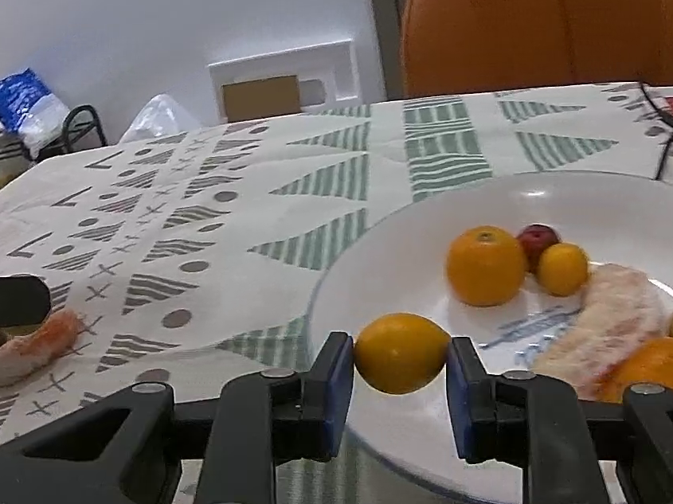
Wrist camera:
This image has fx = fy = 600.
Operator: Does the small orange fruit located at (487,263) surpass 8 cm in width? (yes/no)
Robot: no
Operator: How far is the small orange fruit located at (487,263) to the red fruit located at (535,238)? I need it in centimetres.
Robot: 3.6 cm
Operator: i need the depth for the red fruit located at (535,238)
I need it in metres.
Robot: 0.289 m
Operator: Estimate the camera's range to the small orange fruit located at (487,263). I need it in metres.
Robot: 0.268 m
